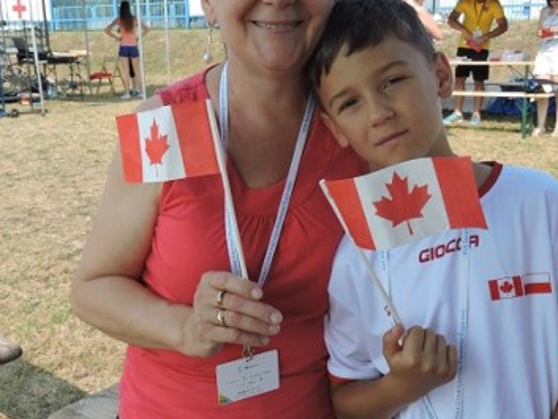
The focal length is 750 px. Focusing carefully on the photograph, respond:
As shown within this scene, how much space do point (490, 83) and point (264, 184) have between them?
1089cm

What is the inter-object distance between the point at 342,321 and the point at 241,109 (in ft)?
1.69

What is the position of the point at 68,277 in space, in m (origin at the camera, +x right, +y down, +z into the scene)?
(-1.36, 0.44, 4.78)

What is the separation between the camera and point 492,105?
1167 cm

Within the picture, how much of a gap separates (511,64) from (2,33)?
11549 millimetres

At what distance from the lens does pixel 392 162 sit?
1.46 metres

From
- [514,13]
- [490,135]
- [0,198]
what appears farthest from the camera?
[514,13]

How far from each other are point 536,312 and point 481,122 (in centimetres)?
974

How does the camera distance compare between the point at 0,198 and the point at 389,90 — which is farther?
the point at 0,198

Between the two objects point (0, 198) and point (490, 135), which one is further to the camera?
point (490, 135)

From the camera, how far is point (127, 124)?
4.89ft

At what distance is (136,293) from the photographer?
1575 mm

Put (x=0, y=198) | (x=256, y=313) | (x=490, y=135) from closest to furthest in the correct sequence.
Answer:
(x=256, y=313), (x=0, y=198), (x=490, y=135)

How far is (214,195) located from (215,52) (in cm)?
1941

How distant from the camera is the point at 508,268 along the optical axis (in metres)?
1.38

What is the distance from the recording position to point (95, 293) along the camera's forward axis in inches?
63.6

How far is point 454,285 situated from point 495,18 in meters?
9.36

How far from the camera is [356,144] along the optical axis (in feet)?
4.96

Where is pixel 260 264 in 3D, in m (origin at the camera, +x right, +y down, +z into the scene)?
(-0.04, 0.12, 1.55)

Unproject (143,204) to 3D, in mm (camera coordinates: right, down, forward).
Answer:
(-289, -10, 1580)

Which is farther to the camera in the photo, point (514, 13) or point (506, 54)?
point (514, 13)

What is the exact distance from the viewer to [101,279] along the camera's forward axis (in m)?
1.63

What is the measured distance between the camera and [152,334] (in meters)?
1.50
